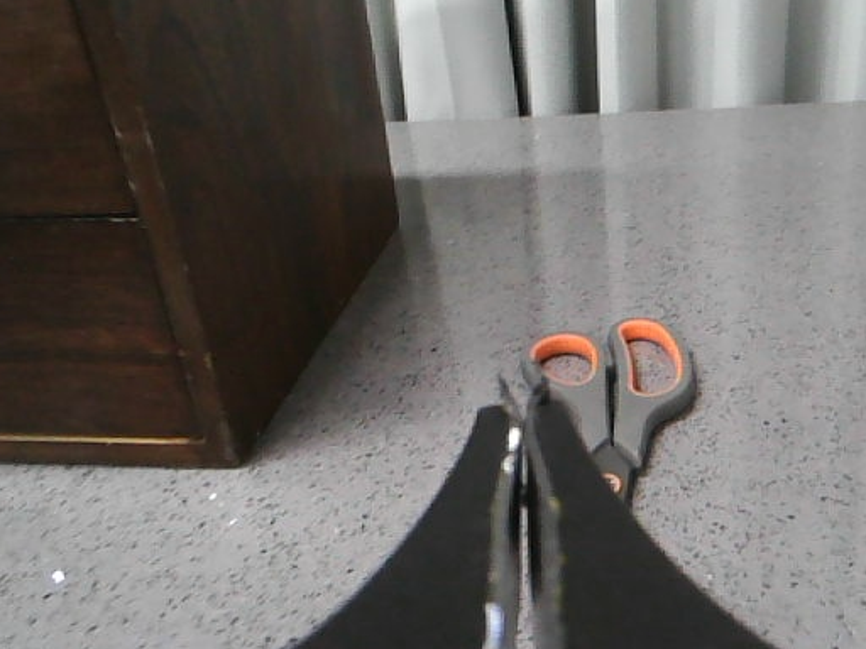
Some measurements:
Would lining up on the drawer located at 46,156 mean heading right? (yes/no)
no
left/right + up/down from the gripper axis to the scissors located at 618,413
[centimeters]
Shift 4.2 centimeters to the right and 11.6 centimeters down.
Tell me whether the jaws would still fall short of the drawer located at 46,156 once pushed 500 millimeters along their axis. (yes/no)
no
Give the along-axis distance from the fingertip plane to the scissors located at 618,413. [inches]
About 7.7 inches.
